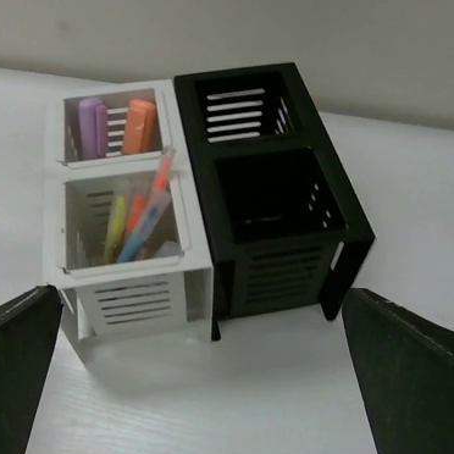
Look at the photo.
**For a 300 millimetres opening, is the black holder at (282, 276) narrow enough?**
Yes.

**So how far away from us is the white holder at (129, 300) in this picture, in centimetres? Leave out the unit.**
34.2

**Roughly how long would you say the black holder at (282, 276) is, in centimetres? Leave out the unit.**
20.6

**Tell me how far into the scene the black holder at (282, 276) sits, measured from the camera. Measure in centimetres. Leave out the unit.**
34.8

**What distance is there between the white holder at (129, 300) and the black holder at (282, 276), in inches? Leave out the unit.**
4.4

